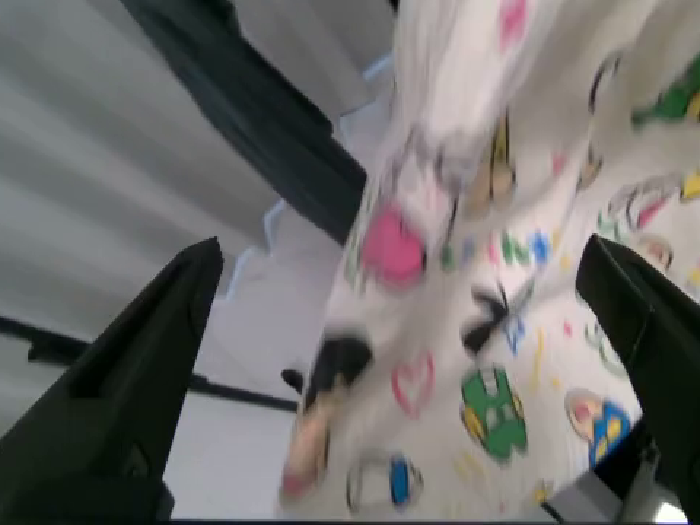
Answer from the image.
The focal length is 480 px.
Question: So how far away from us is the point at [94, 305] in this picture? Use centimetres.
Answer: It's about 123.2 centimetres away.

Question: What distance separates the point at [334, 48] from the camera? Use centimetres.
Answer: The point at [334, 48] sits about 140.7 centimetres away.

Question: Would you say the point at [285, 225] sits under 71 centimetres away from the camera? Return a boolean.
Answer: False

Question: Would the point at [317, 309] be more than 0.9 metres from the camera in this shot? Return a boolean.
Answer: True

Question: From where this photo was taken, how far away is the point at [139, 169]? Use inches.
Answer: Its depth is about 45.5 inches.

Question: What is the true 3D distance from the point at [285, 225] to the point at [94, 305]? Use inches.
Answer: Roughly 22.7 inches.

